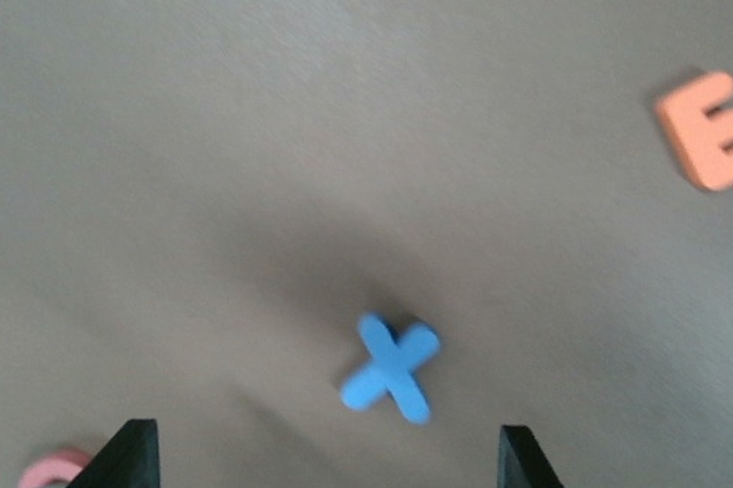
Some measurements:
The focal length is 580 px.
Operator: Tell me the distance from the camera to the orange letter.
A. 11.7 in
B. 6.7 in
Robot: B.
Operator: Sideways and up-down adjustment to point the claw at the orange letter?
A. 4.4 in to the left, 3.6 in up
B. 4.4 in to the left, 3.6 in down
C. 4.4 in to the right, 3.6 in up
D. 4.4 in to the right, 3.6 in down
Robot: C.
